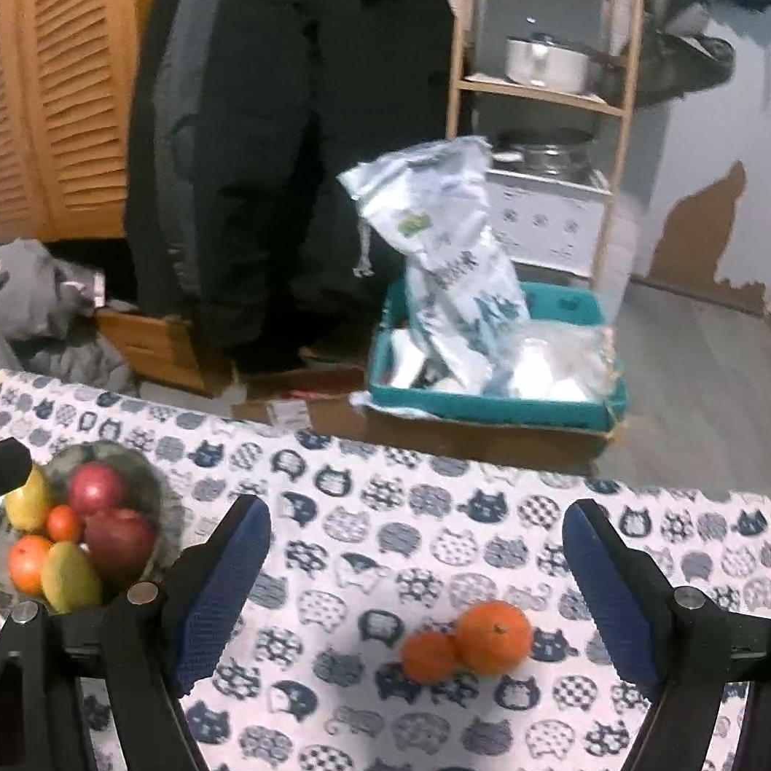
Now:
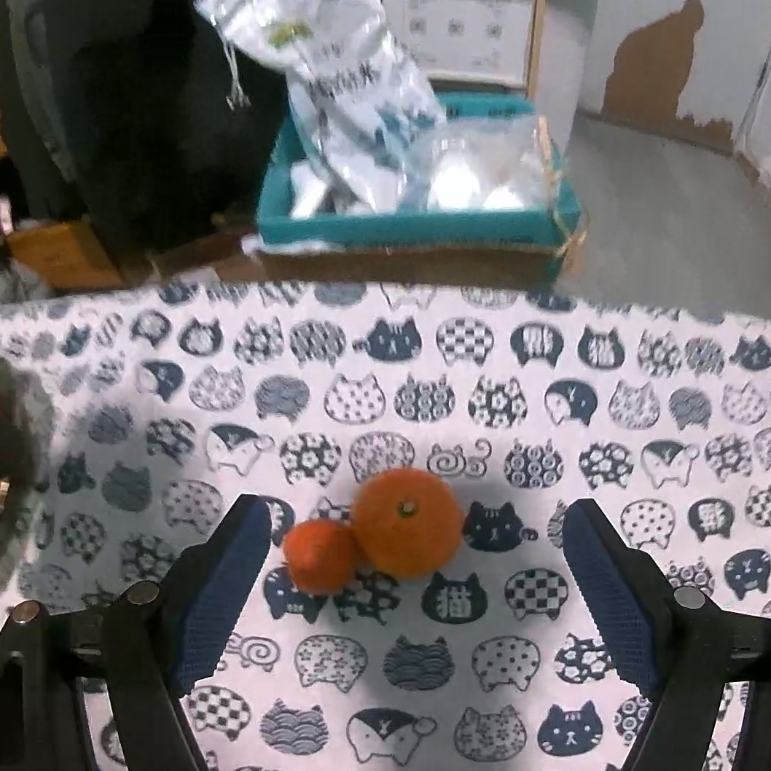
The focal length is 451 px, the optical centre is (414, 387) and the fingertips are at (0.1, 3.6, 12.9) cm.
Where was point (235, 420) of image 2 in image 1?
[361, 551]
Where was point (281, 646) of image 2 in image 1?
[385, 718]
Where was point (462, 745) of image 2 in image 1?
out of view
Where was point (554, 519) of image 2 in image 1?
[591, 643]
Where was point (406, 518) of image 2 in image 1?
[500, 633]
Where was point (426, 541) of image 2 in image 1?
[510, 650]
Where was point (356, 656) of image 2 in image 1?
[442, 729]
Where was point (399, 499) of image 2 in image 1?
[495, 620]
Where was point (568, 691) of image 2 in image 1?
[592, 761]
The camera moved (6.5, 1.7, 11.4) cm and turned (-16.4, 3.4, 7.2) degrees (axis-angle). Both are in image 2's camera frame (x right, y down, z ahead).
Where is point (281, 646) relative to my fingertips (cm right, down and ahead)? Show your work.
Same point in image 1: (385, 718)
Lens distortion: too large to triangulate
Depth by eye ≈ 22.8 cm
Right of the camera ≈ -7.9 cm
Down from the camera ≈ 15.4 cm
From the fingertips = (right, down, depth) - fingertips = (-7.9, 15.4, 22.8) - (0.1, 3.6, 12.9) = (-8.0, 11.8, 9.9) cm
Is that point where the fingertips would close? no
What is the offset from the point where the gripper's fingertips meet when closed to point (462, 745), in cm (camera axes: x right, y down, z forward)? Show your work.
Same point in image 1: out of view, so can't triangulate
Depth by eye ≈ 19.2 cm
Right of the camera ≈ 2.7 cm
Down from the camera ≈ 20.0 cm
From the fingertips = (right, down, depth) - fingertips = (2.7, 20.0, 19.2) - (0.1, 3.6, 12.9) = (2.6, 16.4, 6.3) cm
Is that point where the fingertips would close? no
